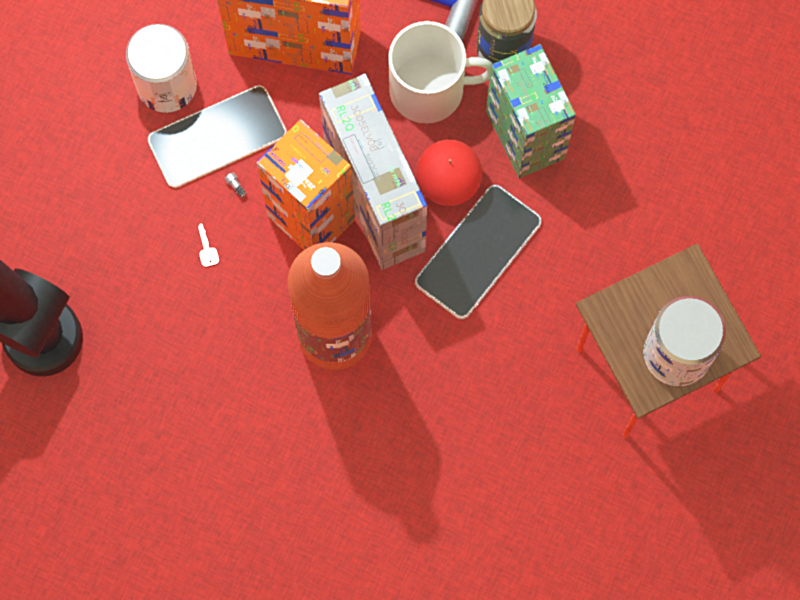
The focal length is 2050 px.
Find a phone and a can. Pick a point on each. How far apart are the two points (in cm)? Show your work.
Phone: at (478, 251), depth ≈ 245.3 cm
Can: at (161, 67), depth ≈ 240.5 cm
Gap in the image plane ≈ 43.2 cm
Depth gap = 245.3 − 240.5 = 4.8 cm
Distance = √(gap in the image plane² + depth gap²) = √(43.2² + 4.8²) = 43.5 cm
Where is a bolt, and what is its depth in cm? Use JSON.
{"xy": [235, 184], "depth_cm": 247.0}
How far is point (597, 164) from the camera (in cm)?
249.0
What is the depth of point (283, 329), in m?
2.437
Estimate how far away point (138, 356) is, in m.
2.428
